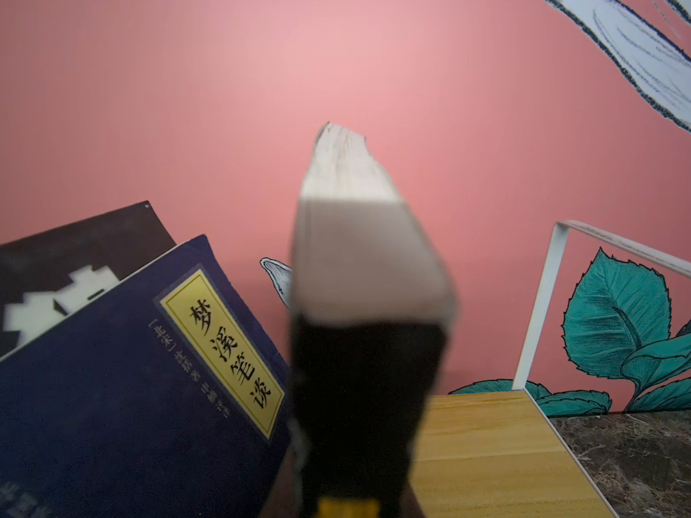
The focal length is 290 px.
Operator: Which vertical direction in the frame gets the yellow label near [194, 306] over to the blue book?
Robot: Down.
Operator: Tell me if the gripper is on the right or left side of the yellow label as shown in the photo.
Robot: Right.
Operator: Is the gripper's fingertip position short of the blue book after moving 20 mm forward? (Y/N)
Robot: N.
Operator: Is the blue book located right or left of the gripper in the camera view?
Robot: Left.
